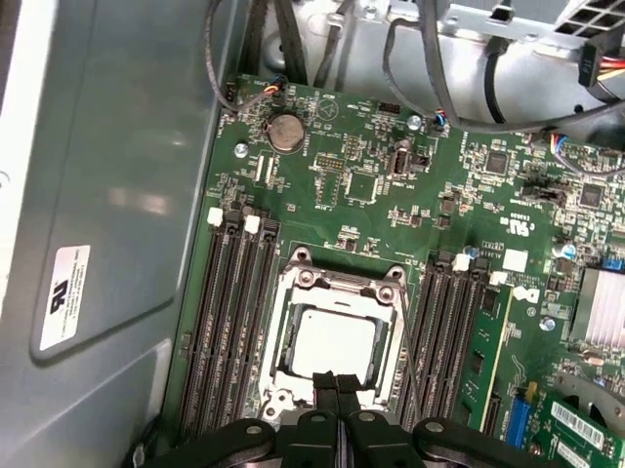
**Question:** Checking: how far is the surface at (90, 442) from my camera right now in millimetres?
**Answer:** Its depth is about 156 millimeters.

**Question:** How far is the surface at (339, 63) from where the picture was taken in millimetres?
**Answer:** Around 237 millimeters.

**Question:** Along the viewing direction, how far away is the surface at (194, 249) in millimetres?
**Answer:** Looks like 224 millimeters.

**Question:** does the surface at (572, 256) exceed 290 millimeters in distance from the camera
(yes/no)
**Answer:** No.

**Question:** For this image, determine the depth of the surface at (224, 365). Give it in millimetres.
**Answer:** It's 222 millimeters away.

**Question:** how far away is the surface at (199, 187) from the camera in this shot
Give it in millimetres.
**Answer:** Around 217 millimeters.

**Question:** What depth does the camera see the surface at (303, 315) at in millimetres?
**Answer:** Maybe 216 millimeters.

